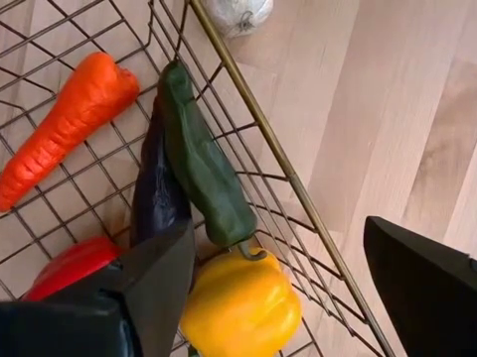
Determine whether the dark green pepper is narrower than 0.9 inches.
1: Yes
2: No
2: No
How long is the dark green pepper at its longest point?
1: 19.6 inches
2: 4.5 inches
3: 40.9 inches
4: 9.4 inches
2: 4.5 inches
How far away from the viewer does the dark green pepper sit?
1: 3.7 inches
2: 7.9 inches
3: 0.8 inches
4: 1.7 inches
2: 7.9 inches
